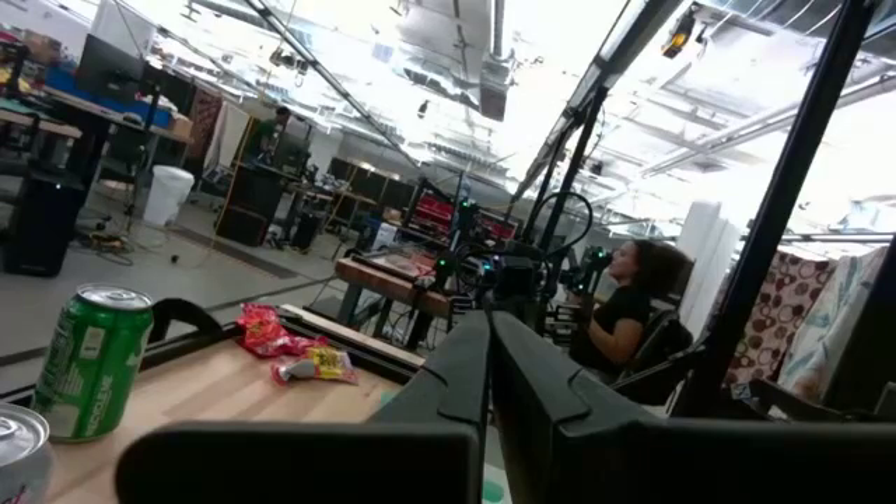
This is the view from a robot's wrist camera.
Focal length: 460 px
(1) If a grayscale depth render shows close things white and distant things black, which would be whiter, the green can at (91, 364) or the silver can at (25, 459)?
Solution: the silver can
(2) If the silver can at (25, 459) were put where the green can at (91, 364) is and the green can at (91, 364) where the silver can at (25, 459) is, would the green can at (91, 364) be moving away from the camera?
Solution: no
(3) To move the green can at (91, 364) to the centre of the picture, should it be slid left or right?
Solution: right
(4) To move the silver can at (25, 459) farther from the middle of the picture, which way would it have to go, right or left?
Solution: left
